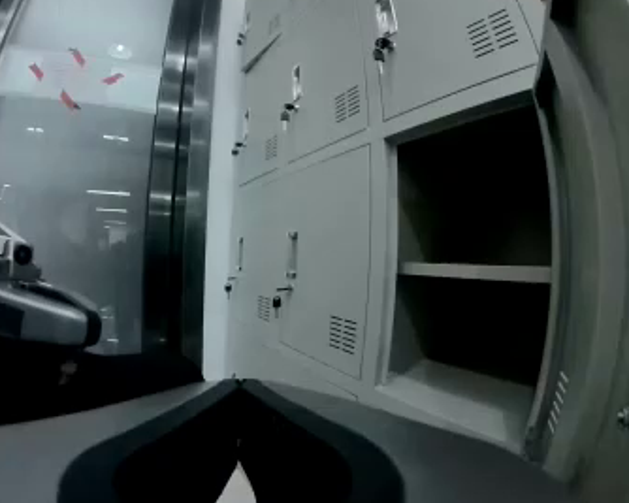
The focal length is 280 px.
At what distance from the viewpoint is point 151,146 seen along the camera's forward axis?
3.116 ft

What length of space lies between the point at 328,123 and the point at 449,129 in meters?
0.257

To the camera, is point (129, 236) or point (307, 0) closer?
point (307, 0)

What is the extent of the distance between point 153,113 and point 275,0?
2.069ft

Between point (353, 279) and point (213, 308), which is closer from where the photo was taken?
point (353, 279)

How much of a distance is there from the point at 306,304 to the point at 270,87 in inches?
25.15

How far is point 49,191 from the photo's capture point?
72.7cm

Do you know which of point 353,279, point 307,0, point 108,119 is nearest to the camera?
point 353,279

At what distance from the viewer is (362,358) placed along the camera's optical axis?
0.485 m

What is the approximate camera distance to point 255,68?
863 millimetres

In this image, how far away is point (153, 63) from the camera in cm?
94.7

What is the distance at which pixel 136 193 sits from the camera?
36.09 inches

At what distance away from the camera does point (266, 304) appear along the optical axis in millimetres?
729

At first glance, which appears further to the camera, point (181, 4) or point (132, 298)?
point (181, 4)

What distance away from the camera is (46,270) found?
2.369ft

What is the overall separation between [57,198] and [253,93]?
79.9cm

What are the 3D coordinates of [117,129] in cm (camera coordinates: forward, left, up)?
(87.0, 73.3, 48.4)

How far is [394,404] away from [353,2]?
782 mm

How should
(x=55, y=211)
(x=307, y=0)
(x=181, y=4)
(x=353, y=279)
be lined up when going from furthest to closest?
(x=181, y=4) → (x=55, y=211) → (x=307, y=0) → (x=353, y=279)

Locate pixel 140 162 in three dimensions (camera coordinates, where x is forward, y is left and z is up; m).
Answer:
(0.926, 0.653, 0.348)

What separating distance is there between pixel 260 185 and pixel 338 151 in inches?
12.05

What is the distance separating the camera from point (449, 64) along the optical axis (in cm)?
37.7

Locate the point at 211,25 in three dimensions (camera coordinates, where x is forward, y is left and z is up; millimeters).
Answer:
(891, 357, 895)
